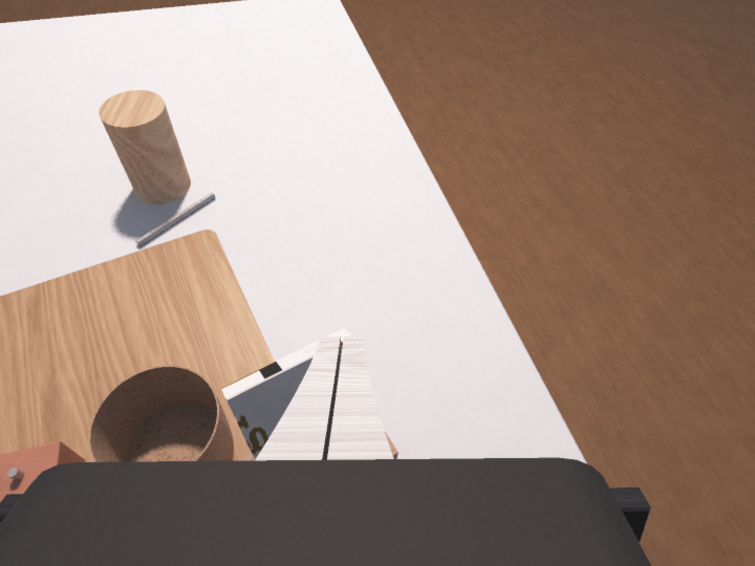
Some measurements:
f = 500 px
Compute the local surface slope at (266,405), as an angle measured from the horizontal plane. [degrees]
56
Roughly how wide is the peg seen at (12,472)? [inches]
0.2
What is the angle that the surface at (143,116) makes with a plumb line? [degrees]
90
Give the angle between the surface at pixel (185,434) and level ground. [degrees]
0
